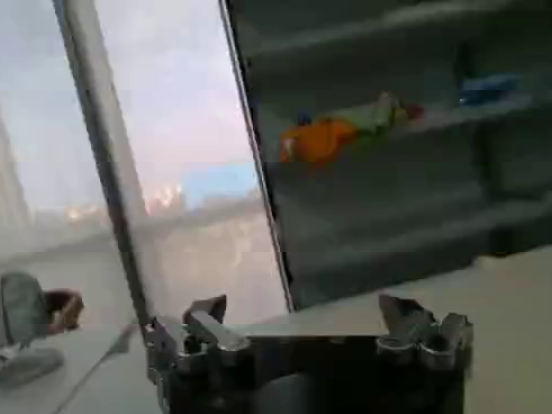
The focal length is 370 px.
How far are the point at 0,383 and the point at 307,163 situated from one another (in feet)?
2.843

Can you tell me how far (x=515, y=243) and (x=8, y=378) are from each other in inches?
66.16

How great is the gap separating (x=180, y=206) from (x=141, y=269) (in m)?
0.350

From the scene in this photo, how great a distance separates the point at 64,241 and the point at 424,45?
1757mm

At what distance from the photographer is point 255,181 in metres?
1.654

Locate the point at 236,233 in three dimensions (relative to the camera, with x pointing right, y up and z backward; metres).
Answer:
(-0.178, -0.120, -1.686)

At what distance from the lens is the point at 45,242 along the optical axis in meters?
1.702

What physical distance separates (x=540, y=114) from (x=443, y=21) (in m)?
0.661

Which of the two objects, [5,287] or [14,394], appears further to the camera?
[5,287]

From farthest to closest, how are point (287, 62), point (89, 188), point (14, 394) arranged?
point (89, 188) → point (287, 62) → point (14, 394)

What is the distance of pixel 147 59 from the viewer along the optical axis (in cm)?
163.6

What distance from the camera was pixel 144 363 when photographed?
1.823ft

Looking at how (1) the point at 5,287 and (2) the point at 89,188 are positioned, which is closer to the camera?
(1) the point at 5,287

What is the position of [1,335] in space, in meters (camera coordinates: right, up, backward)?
(-0.927, -0.435, -1.250)

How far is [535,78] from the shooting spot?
1.536 m

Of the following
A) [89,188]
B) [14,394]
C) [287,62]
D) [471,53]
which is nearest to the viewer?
[14,394]

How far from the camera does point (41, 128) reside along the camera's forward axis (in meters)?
1.658

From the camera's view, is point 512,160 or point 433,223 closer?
point 433,223

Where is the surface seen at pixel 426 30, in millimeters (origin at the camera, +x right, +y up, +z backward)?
(512, 597, -1252)

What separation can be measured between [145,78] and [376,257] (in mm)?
1244

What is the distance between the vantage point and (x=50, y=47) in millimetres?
1629

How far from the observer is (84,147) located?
1.672 meters

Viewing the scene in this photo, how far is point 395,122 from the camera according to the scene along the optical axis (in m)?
1.112
